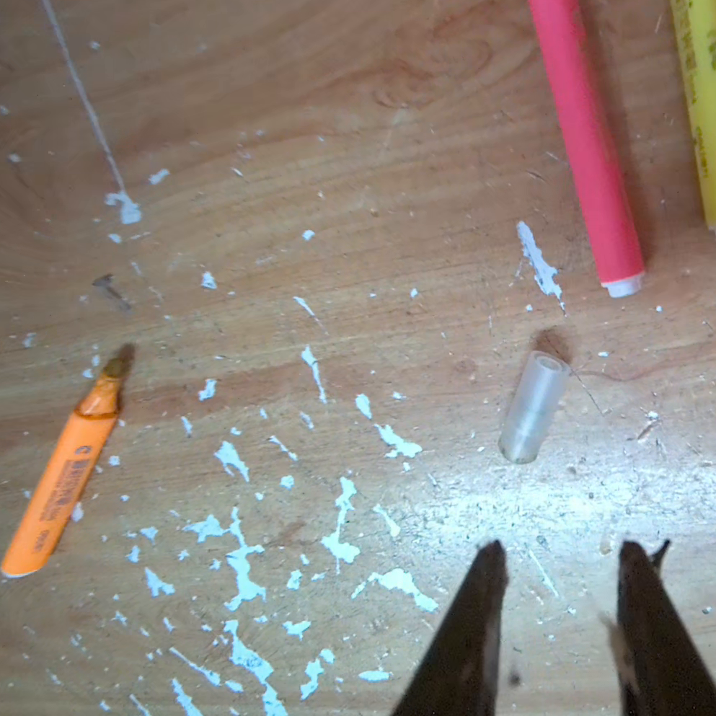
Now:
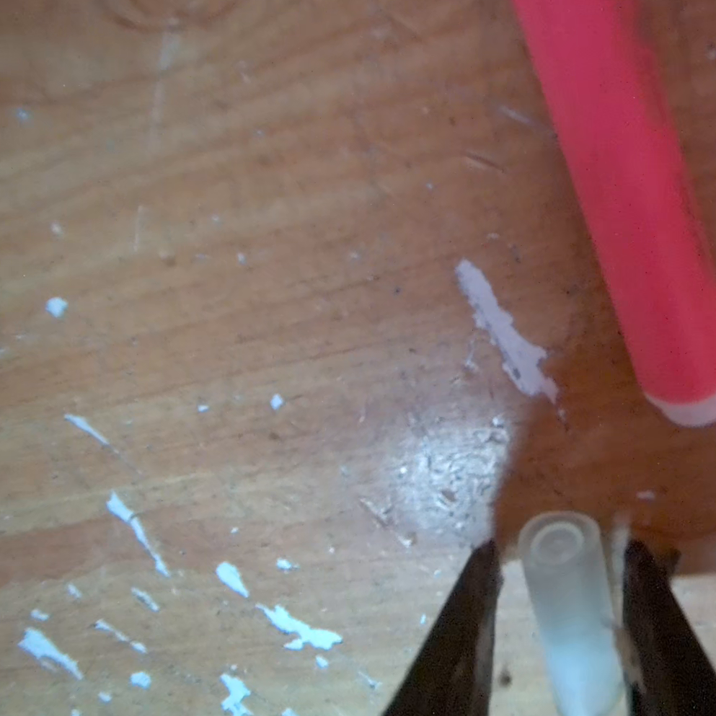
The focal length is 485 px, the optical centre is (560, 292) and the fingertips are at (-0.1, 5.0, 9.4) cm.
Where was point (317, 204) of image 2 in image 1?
[454, 190]
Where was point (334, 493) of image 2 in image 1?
[435, 349]
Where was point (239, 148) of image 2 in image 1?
[422, 161]
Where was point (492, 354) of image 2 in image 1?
[529, 270]
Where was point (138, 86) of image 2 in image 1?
[380, 130]
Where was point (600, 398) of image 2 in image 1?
[582, 296]
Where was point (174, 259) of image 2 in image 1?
[377, 213]
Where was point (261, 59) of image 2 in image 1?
[440, 123]
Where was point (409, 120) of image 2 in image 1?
[504, 154]
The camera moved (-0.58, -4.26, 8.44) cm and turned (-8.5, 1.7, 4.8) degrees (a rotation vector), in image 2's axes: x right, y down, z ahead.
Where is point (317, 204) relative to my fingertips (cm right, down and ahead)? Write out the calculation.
Match in image 1: (454, 190)
Lens distortion: small
Corrected for the turn = (454, 190) rotated by (8.5, -1.7, -4.8) degrees = (422, 121)
Parallax in x = 422 - 317 = 105 px
Pixels from centre = 422 - 560 = -138 px
Depth = (focal length · move right - pixels from centre · move ahead) / parallax = (485 · (-0.58) - (-138) · 8.44) / 105 = (-281.3 - (-1164.72)) / 105 = 883.42 / 105 = 8.4 cm
Right of the camera = (x - centre x) · depth / focal length = (317 - 560) · 8.4 / 485 = -4.2 cm
Down from the camera = (y - centre y) · depth / focal length = (204 - 292) · 8.4 / 485 = -1.5 cm
Offset = (right, down, depth) - fingertips = (-4.2, -1.5, 8.4) - (-0.1, 5.0, 9.4) = (-4.1, -6.5, -1.0) cm
Would the fingertips close on that exact spot? no
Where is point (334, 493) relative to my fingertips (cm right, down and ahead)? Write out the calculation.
Match in image 1: (435, 349)
Lens distortion: small
Corrected for the turn = (435, 349) rotated by (8.5, -1.7, -4.8) degrees = (423, 288)
Parallax in y = 288 - 493 = -205 px
Pixels from centre = 288 - 292 = -4 px
Depth = (focal length · move down - pixels from centre · move ahead) / parallax = (485 · (-4.26) - (-4) · 8.44) / (-205) = (-2066.1 - (-33.76)) / (-205) = -2032.34 / (-205) = 9.9 cm
Right of the camera ≈ -4.6 cm
Down from the camera ≈ 3.9 cm
Offset = (right, down, depth) - fingertips = (-4.6, 3.9, 9.9) - (-0.1, 5.0, 9.4) = (-4.5, -1.1, 0.5) cm
Would the fingertips close on that exact spot? maybe
